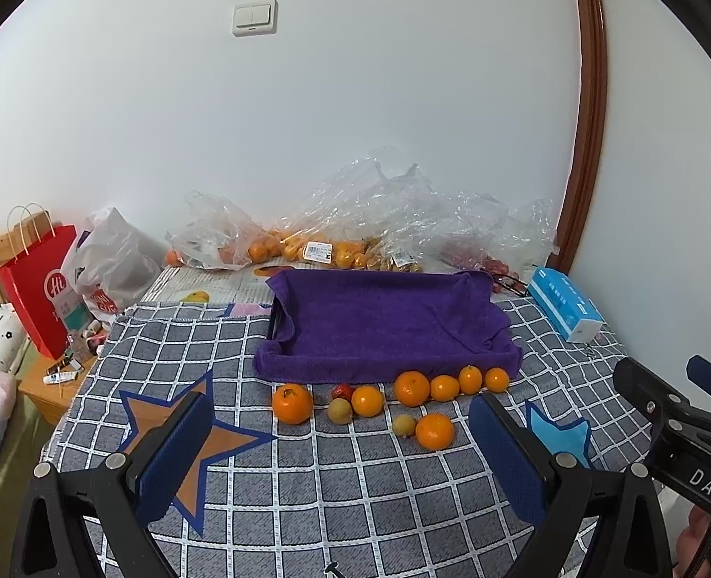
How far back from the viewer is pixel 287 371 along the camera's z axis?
33.5cm

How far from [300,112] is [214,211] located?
0.272m

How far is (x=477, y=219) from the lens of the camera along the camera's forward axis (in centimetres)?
47.5

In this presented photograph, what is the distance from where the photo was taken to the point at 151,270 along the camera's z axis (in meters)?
0.594

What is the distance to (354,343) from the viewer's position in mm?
408

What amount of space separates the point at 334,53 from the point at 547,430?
2.341ft

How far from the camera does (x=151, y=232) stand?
0.614m

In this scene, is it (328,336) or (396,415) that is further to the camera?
(328,336)

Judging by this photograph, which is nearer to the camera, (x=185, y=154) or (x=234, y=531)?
(x=234, y=531)

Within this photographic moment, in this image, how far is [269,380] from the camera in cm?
34.1

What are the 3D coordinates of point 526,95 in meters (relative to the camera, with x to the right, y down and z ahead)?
(0.399, -0.453, 0.528)

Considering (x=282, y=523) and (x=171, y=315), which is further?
(x=171, y=315)

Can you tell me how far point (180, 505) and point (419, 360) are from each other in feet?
0.988

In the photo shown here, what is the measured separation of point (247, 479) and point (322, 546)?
0.307ft

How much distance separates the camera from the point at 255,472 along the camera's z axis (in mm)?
238

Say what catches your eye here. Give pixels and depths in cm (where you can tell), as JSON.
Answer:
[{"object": "purple towel", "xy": [387, 320], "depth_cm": 45.9}, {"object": "blue tissue box", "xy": [564, 310], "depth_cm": 44.8}, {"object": "red paper bag", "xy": [42, 290]}, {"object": "bigger orange", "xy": [292, 403], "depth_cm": 28.5}, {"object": "small red fruit", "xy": [342, 391], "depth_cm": 31.9}]

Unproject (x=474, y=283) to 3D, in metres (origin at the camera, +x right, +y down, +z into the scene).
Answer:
(0.223, -0.013, 0.546)

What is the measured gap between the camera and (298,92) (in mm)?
510
